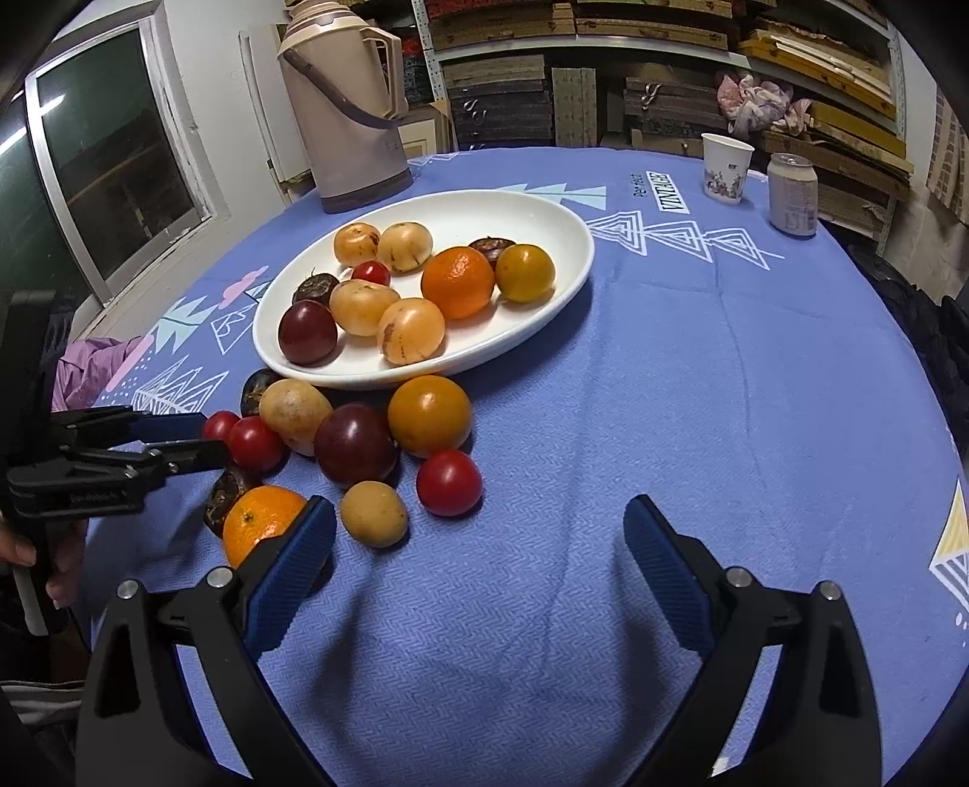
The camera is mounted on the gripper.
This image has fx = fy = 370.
In a camera frame with z pointing forward, is the z-offset from the paper cup at [725, 157] to the tangerine at [459, 277] positive or negative?
A) negative
B) positive
A) negative
If the paper cup at [725, 157] is tapped gently on its left side as the camera sees it, so it shifts a bit, are the tangerine at [459, 277] and the paper cup at [725, 157] further apart or closer together afterwards?
A) closer together
B) further apart
B) further apart
Would the lens need a longer focus distance for the tangerine at [459, 277] than for the paper cup at [725, 157]?
A) yes
B) no
B) no
In a swap of the cherry tomato at [449, 479] and the paper cup at [725, 157], is the cherry tomato at [449, 479]'s trip across the image toward the right or left?
A) left
B) right
B) right
